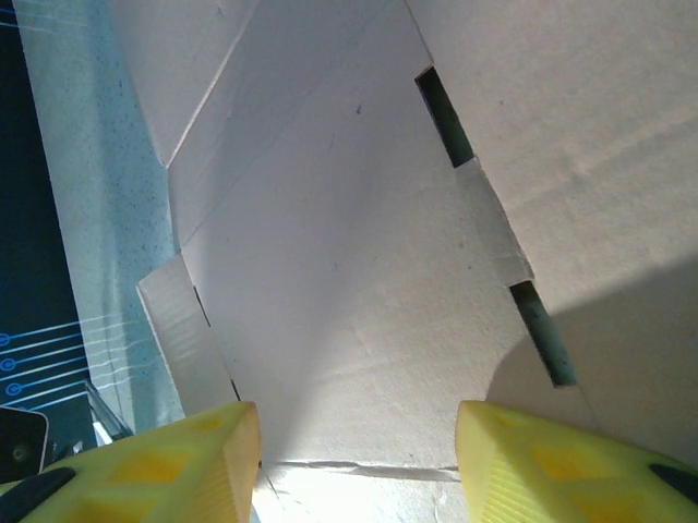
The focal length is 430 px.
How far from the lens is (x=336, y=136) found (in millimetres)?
110

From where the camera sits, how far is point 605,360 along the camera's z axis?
0.251 feet

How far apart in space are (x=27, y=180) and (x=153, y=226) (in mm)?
492

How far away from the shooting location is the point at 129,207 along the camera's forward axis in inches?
11.86

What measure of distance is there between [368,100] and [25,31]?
2.033ft

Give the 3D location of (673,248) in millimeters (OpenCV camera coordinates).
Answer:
(52, -3, 68)

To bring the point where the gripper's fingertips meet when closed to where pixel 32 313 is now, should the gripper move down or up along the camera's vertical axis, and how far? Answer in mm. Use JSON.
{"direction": "down", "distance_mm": 34}

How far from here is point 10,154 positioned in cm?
59.3

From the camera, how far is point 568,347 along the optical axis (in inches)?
3.11

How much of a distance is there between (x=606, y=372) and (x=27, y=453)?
272 mm

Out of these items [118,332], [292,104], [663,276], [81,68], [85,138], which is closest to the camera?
[663,276]

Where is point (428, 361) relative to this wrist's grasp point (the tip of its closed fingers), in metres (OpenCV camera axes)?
(0.017, -0.012, 0.009)

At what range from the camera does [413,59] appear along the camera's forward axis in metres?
0.091

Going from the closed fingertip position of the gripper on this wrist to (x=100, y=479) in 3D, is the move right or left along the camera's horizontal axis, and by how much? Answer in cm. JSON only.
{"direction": "left", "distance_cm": 3.8}

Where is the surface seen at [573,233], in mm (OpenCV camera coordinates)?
(41, -6, 78)

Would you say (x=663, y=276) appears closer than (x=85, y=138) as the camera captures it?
Yes

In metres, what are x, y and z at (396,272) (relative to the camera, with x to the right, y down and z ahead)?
(0.011, 0.002, 0.104)

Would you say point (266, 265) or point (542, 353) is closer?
point (542, 353)

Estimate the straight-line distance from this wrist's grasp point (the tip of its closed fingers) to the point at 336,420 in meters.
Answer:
0.042

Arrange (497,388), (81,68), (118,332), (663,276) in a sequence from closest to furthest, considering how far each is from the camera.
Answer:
(663,276)
(497,388)
(81,68)
(118,332)

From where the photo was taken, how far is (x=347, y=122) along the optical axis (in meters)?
0.107

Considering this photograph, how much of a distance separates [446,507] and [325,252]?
0.074 metres

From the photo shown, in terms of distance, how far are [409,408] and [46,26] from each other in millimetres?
508

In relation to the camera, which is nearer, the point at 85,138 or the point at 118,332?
the point at 85,138

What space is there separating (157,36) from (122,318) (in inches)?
10.16

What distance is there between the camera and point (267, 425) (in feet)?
0.548

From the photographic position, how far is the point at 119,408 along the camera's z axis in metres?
0.471
